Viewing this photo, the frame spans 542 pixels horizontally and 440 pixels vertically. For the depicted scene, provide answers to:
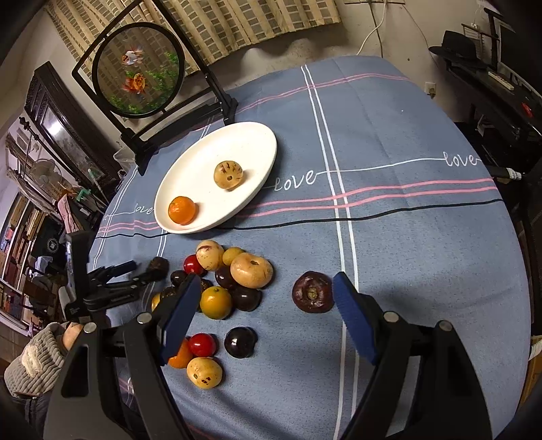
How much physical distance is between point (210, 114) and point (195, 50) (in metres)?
0.192

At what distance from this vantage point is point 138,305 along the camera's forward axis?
29.1cm

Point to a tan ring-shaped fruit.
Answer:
(251, 270)

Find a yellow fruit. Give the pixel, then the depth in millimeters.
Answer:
(216,302), 207 millimeters

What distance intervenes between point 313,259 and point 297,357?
0.350 ft

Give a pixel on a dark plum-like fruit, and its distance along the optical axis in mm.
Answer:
(240, 342), 183 mm

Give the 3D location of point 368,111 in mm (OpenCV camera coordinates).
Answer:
(172, -190, 292)

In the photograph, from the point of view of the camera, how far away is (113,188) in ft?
4.669

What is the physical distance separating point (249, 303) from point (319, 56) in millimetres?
1162

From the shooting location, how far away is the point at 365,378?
0.433ft

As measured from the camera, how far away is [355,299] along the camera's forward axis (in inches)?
3.42

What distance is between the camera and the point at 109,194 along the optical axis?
146.9 centimetres

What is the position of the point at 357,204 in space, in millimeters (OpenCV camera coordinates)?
(103, -19, 225)

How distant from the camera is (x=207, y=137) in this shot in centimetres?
41.9

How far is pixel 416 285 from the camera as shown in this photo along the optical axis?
155mm

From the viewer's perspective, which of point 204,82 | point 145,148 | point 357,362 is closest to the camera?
point 357,362

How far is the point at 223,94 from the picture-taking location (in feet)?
1.517

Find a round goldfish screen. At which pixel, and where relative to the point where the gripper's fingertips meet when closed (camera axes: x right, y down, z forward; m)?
(141,69), offset (-0.337, -0.434, 0.229)

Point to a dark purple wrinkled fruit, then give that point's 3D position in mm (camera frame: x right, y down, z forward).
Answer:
(312, 292), at (42, 69, 189)

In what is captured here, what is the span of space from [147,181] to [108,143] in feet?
4.488

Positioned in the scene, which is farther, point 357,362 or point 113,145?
point 113,145

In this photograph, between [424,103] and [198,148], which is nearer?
[424,103]
